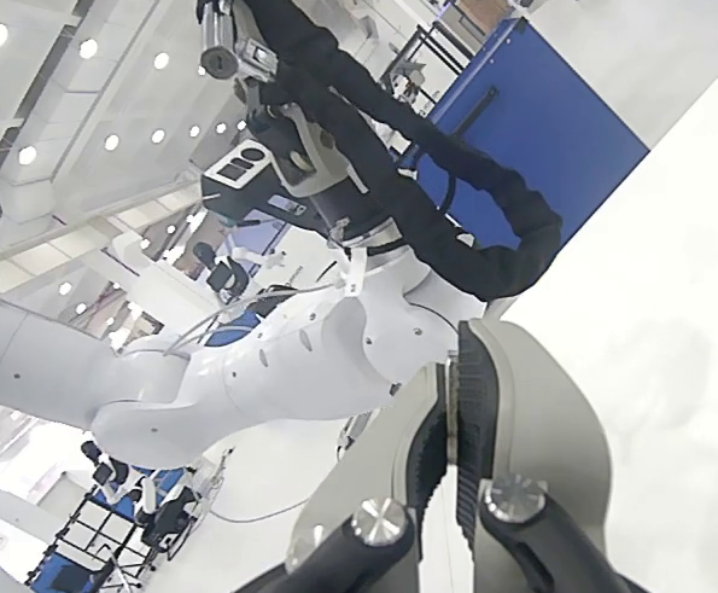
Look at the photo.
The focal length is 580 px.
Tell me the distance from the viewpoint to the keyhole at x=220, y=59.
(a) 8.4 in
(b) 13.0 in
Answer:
(b)
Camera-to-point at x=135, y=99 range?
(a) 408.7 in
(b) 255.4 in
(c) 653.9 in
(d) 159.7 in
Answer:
(b)
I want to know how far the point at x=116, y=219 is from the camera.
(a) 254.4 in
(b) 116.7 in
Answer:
(a)
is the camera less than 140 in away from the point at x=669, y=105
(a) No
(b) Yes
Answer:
(b)
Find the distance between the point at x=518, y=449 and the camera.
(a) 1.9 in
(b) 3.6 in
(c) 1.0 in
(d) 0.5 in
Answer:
(b)
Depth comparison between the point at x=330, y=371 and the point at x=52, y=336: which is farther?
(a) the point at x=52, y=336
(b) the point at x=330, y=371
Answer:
(a)
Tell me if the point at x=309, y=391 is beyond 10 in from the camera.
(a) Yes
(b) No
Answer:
(a)
